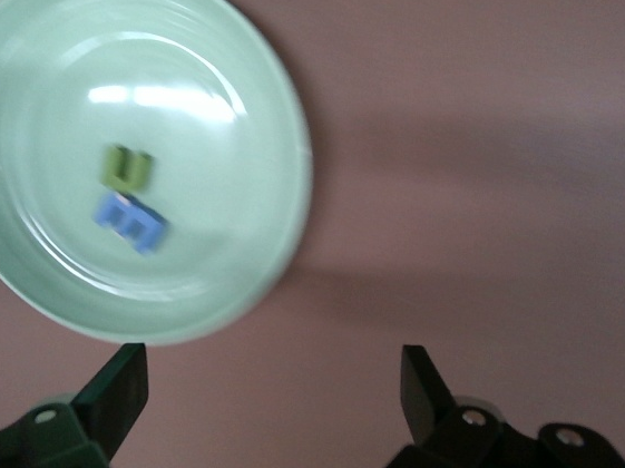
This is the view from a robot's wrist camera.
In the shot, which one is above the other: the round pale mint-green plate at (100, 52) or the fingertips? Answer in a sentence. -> In the shot, the round pale mint-green plate at (100, 52) is above the fingertips.
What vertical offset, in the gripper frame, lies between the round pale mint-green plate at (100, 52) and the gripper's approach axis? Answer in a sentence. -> The gripper's vertical error to the round pale mint-green plate at (100, 52), expressed in its own frame, is 0.138 m up.
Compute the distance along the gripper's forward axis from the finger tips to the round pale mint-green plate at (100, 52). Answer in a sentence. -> Counting only the direction the gripper points, the round pale mint-green plate at (100, 52) is ahead of the jaw tips by 0.080 m.
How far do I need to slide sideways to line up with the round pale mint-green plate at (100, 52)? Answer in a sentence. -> The side offset from the fingertips to the round pale mint-green plate at (100, 52) works out to 0.098 m to the left.
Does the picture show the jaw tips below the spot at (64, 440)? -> No.
